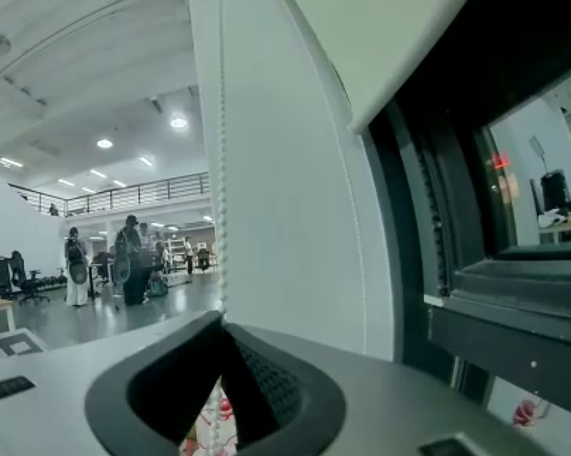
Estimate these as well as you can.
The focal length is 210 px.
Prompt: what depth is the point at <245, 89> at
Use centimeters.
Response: 30.5 centimeters.

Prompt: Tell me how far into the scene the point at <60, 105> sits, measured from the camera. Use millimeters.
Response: 1066 millimeters.

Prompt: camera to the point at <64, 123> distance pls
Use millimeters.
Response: 1200 millimeters.

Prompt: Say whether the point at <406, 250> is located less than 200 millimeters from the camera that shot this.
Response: No.

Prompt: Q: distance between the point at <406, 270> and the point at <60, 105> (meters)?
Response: 2.599 meters.

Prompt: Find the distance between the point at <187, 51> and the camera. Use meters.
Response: 1.277 meters.

